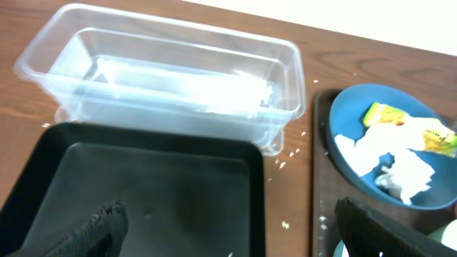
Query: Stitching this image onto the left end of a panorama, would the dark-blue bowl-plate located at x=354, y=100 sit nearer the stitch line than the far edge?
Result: yes
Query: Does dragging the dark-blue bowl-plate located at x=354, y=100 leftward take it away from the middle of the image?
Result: no
